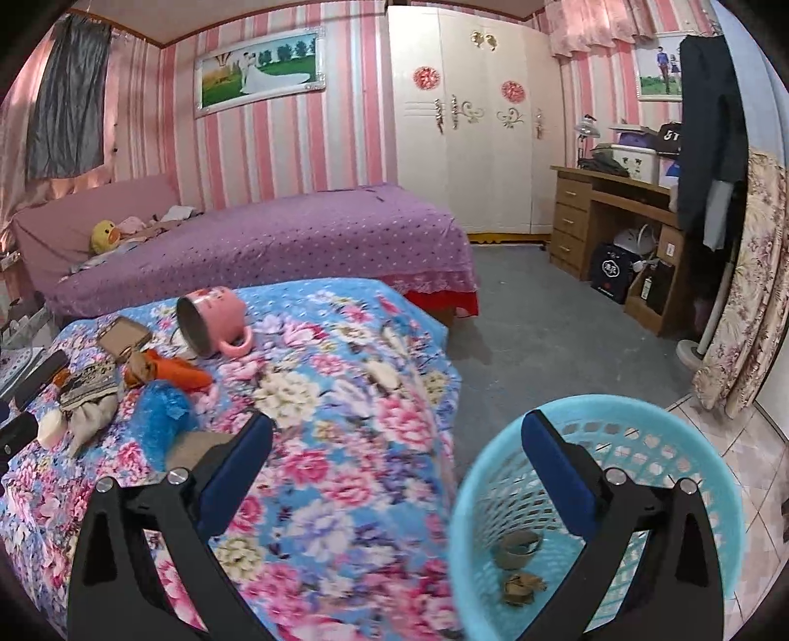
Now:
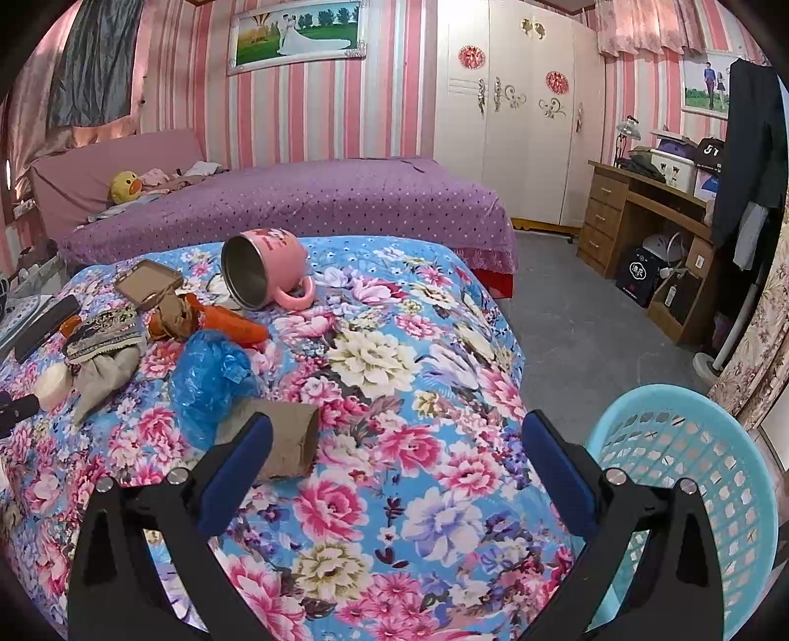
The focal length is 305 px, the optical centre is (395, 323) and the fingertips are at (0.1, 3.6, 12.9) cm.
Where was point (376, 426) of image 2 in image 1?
[283, 450]
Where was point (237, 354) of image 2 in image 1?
[178, 398]
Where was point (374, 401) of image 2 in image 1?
[285, 430]
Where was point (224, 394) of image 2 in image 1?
[167, 428]
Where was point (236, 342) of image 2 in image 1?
[181, 388]
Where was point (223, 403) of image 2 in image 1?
[168, 436]
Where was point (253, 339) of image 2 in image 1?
[199, 384]
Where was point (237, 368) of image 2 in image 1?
[177, 408]
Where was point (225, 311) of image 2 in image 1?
[179, 362]
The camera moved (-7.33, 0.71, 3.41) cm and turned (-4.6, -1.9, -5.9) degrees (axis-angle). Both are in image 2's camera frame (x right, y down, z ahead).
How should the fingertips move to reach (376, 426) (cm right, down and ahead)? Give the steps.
Same point in image 1: (283, 450)
Lens distortion: too large to triangulate
Estimated depth ~ 17.4 cm
Right of the camera ~ -1.1 cm
Down from the camera ~ 6.1 cm
Offset = (right, down, depth) - fingertips = (-1.1, 6.1, 17.4) - (0.1, 3.6, 12.9) = (-1.2, 2.5, 4.5) cm
Between the fingers? no
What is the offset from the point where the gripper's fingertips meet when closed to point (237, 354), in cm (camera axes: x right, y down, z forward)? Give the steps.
Same point in image 1: (178, 398)
Lens distortion: too large to triangulate
Estimated depth ~ 15.9 cm
Right of the camera ~ -9.1 cm
Down from the camera ~ 1.8 cm
Offset = (right, down, depth) - fingertips = (-9.1, 1.8, 15.9) - (0.1, 3.6, 12.9) = (-9.2, -1.8, 3.0) cm
Between the fingers? no
